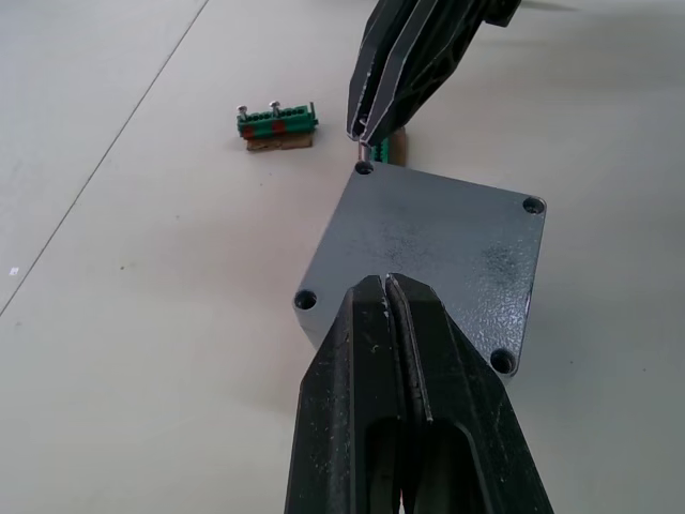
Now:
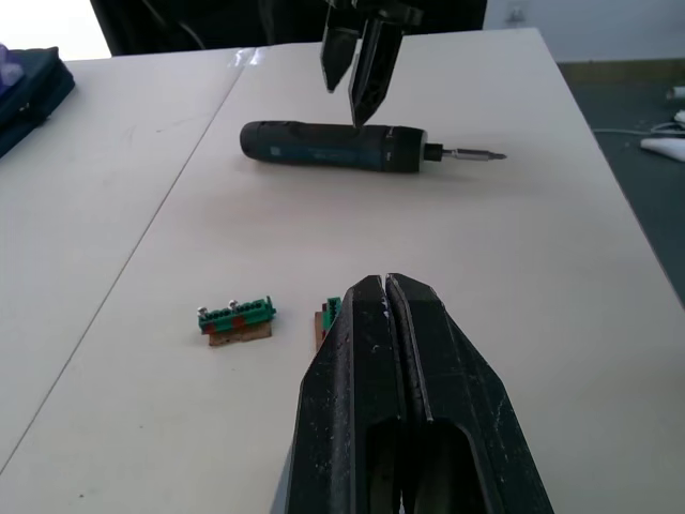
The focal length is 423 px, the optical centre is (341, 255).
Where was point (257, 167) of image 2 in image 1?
out of view
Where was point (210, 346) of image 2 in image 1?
[248, 151]
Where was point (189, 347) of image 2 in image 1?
[226, 151]
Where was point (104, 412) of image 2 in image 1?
[141, 202]
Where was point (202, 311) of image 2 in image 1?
[242, 109]
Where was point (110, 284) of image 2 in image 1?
[146, 85]
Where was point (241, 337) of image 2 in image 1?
[280, 145]
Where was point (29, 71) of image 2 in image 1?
out of view
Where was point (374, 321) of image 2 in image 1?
on the gripper
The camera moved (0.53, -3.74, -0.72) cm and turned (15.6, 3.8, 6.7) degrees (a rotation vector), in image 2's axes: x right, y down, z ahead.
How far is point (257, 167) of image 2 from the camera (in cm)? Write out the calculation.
Same point in image 1: out of view, so can't triangulate
Depth: about 36.3 cm
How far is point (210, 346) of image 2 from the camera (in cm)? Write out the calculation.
Same point in image 1: (248, 151)
Lens distortion: small
With the camera's turn undone = (248, 151) rotated by (-15.6, -3.8, -6.7) degrees = (216, 280)
Disparity in y = 280 - 346 = -66 px
Pixels from centre = 280 - 255 = 25 px
Depth = (focal length * move down - pixels from centre * move ahead) / disparity = (423 * (-3.74) - 25 * (-0.72)) / (-66) = (-1582.02 - (-18)) / (-66) = -1564.02 / (-66) = 23.7 cm
